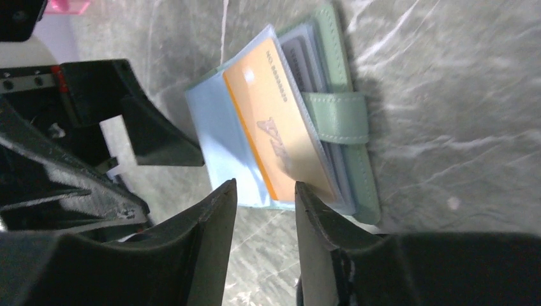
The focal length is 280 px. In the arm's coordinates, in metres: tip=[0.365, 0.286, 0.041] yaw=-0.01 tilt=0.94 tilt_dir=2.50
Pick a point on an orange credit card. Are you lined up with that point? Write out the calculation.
Orange credit card: at (282, 143)
Going straight down, the gripper lands at: (284, 178)
Gap right in the image ≈ 0.001 m
Gap up in the image ≈ 0.022 m
Image right, in the arm's axes = (cos(yaw), sin(yaw)) = (cos(-0.01), sin(-0.01)) = (1.000, -0.010)
Image up, in the arm's axes = (-sin(yaw), cos(yaw)) = (0.010, 1.000)
Move = gap right × image right + gap up × image up = 0.001 × (1.000, -0.010) + 0.022 × (0.010, 1.000) = (0.001, 0.022) m
Goal = tip + move = (0.365, 0.286) + (0.001, 0.022) = (0.366, 0.308) m
Length of the move = √(0.001² + 0.022²) = 0.022 m
Lined up (within 0.02 m)? 0.022 ≥ 0.02, so no
